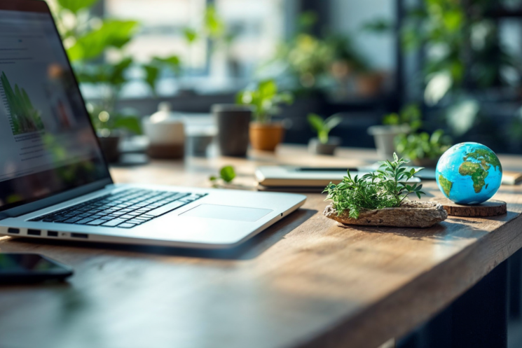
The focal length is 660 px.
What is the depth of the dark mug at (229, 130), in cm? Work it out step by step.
Opposite edges: (231, 104), (231, 156)
True span ≈ 13.0 cm
Span in the image = 156 − 104 = 52 px
Depth = focal length × true span ÷ span in the image = 660 × 13.0 ÷ 52 = 165.0 cm
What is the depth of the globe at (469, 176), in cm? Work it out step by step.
Opposite edges: (436, 173), (502, 173)
True span ≈ 9.2 cm
Span in the image = 502 − 436 = 66 px
Depth = focal length × true span ÷ span in the image = 660 × 9.2 ÷ 66 = 92.0 cm
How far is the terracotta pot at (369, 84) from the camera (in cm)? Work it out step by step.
Opposite edges: (355, 82), (383, 82)
True span ≈ 20.4 cm
Span in the image = 383 − 355 = 28 px
Depth = focal length × true span ÷ span in the image = 660 × 20.4 ÷ 28 = 480.9 cm
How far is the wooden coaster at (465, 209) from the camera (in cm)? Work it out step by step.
Opposite edges: (433, 200), (506, 203)
True span ≈ 10.0 cm
Span in the image = √((506 − 433)² + (203 − 200)²) = 73 px
Depth = focal length × true span ÷ span in the image = 660 × 10.0 ÷ 73 = 90.4 cm
